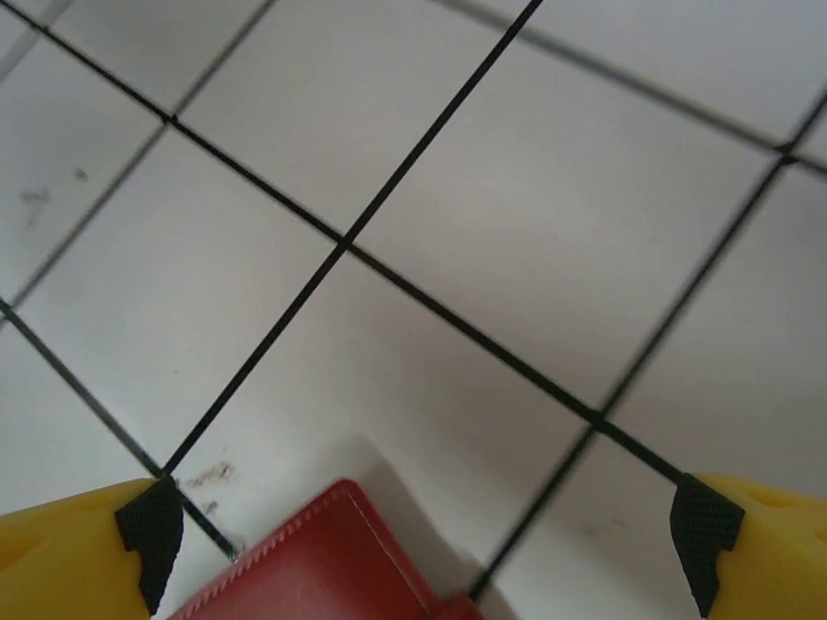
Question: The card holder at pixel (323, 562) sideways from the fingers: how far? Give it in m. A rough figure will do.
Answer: 0.03 to the left

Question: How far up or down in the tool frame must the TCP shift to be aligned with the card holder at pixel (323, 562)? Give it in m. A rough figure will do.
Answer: 0.06 down

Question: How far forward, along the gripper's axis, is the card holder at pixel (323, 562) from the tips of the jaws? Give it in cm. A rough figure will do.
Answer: 3

